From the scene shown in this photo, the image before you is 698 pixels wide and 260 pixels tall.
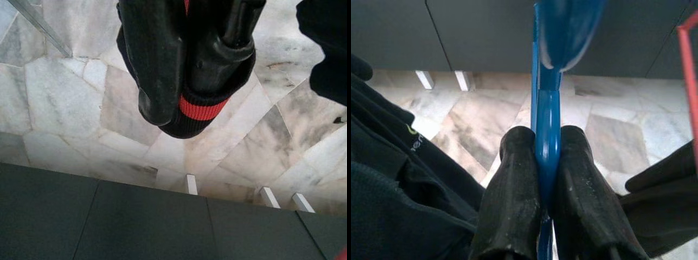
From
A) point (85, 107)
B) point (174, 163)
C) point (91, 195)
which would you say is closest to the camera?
point (91, 195)

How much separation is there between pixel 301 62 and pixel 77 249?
86.4 cm

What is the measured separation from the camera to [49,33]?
0.536 m

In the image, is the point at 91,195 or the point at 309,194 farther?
the point at 309,194

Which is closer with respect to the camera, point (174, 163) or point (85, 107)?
point (85, 107)

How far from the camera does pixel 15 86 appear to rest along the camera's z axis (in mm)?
747

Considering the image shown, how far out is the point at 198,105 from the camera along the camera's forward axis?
7.2 centimetres

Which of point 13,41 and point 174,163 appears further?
point 174,163

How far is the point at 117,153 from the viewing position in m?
0.910

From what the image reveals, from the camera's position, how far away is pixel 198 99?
0.070 metres

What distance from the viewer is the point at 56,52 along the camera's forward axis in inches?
27.29

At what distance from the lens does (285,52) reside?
715mm

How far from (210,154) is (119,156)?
15.33 inches

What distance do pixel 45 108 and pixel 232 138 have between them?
72.6 cm

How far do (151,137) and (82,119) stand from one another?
10.51 inches

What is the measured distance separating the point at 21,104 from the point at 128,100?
38.4 centimetres

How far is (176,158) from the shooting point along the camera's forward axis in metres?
0.937

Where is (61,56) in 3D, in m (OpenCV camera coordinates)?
(-0.362, -0.251, 0.701)

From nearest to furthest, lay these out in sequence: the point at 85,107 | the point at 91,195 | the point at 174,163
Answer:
the point at 91,195, the point at 85,107, the point at 174,163

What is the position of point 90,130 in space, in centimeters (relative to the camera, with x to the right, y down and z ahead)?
(-32.1, -1.4, 84.6)

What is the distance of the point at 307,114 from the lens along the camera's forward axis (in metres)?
0.839

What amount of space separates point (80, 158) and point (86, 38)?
480mm

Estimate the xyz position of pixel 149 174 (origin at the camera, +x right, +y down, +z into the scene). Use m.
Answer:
(-0.105, 0.180, 0.978)
